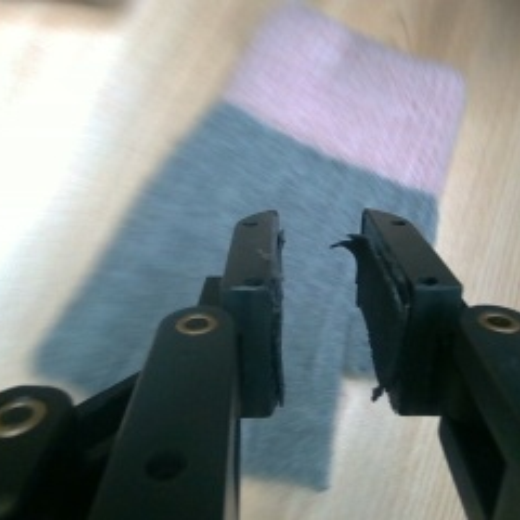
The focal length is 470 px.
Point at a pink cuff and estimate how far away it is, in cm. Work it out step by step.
Location: (367, 102)
Edges: (248, 52), (454, 139)
Apparent span = sqrt((454 - 248)^2 + (139 - 52)^2) = 224 px
Physical span: about 8.3 cm
Depth = focal length * physical span / apparent span = 470 * 8.3 / 224 = 17.4 cm
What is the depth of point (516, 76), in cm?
20.5
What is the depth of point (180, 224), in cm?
14.6
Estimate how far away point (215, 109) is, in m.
0.156
